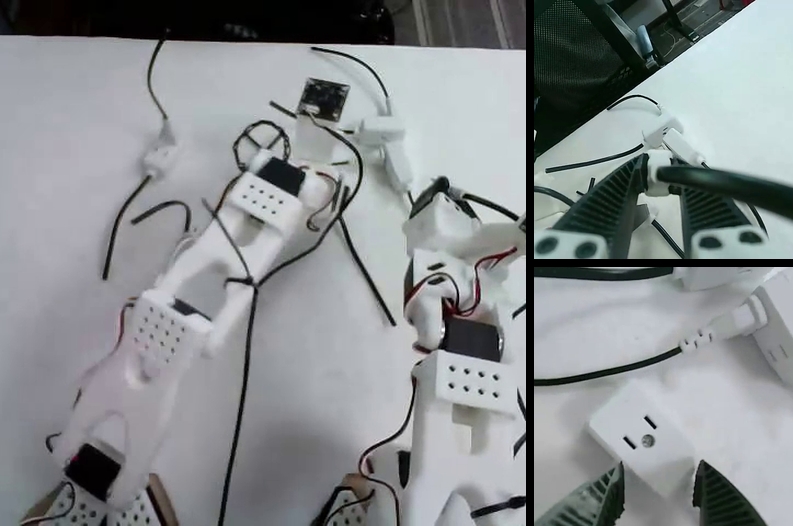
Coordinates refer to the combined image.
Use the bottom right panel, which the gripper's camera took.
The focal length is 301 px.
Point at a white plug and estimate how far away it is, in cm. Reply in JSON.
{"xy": [742, 317], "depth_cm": 14.7}
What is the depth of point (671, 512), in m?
0.15
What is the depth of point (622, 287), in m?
0.16
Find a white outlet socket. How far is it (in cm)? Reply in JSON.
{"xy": [641, 434], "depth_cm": 13.4}
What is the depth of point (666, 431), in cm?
13.6
